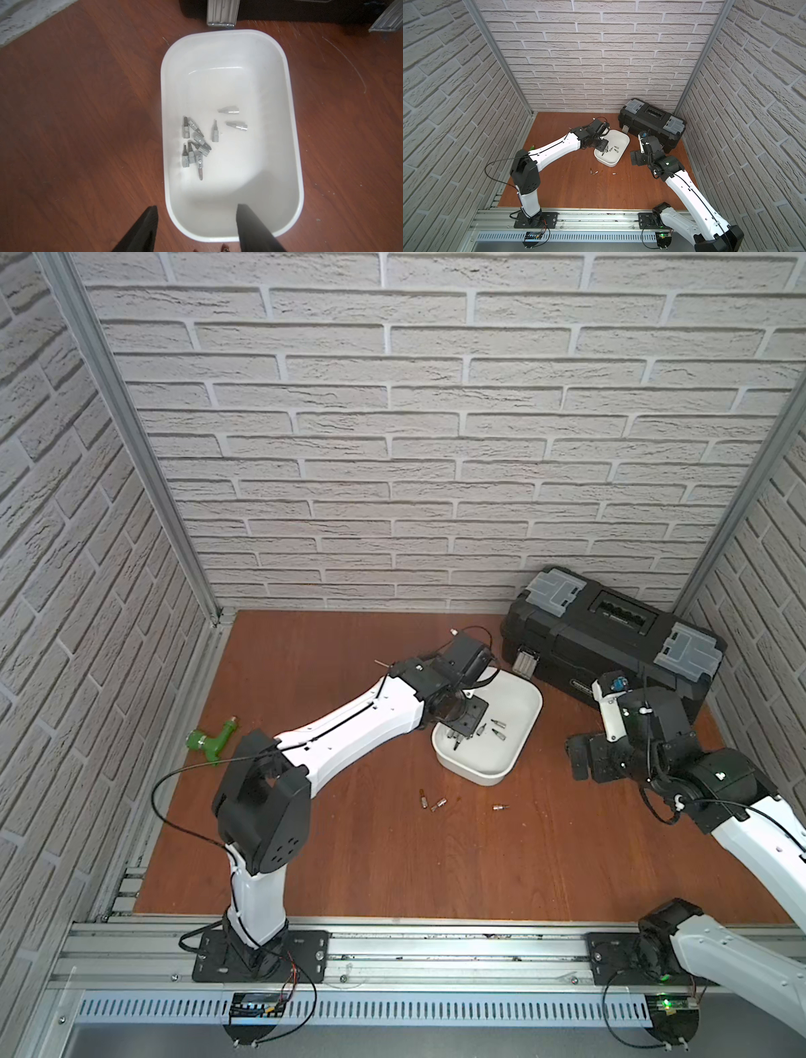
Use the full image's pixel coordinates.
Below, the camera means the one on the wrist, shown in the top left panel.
Which way should I jog the tool to line it up with the box located at (292, 130), left or right?
Answer:
right
How deep is the box located at (292, 130) relative to the fingertips, in the gripper's pointing direction? No need to be exact. Don't use digits.
Answer:
eleven centimetres
